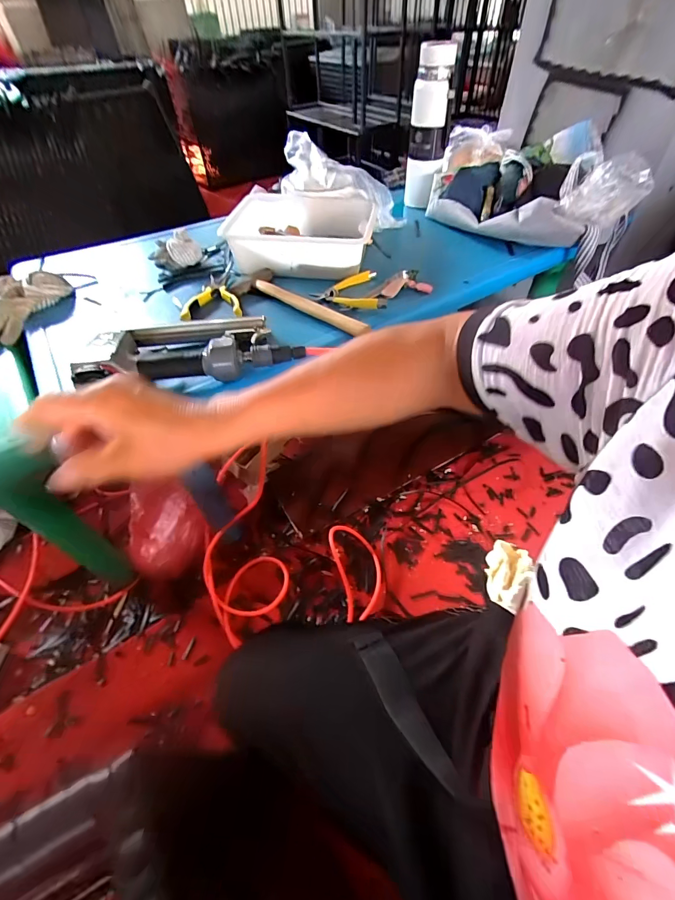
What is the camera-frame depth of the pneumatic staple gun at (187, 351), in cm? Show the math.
Edge pixels: (70, 367), (304, 346)
Real size across the view ≈ 32.4 cm
Size in the image = √((304 - 70)² + (367 - 346)²) = 235 px
Focal length ≈ 380 px
Distance = focal length · real size / size in the image = 380 · 32.4 / 235 = 52.4 cm
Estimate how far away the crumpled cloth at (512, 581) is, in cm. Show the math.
Edge pixels: (519, 548), (493, 603)
Real size across the view ≈ 6.2 cm
Size in the image = √((519 - 493)² + (603 - 548)²) = 61 px
Distance = focal length · real size / size in the image = 380 · 6.2 / 61 = 38.6 cm
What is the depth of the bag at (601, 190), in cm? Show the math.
Edge pixels: (567, 217), (645, 159)
Real size across the view ≈ 17.3 cm
Size in the image = √((645 - 567)² + (217 - 159)²) = 97 px
Distance = focal length · real size / size in the image = 380 · 17.3 / 97 = 67.8 cm
